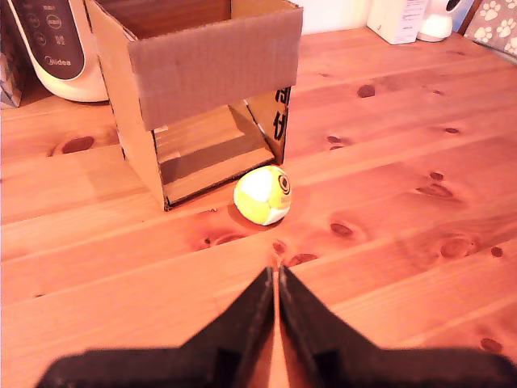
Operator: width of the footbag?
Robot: 0.055 metres.
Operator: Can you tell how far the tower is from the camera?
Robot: 0.304 metres.
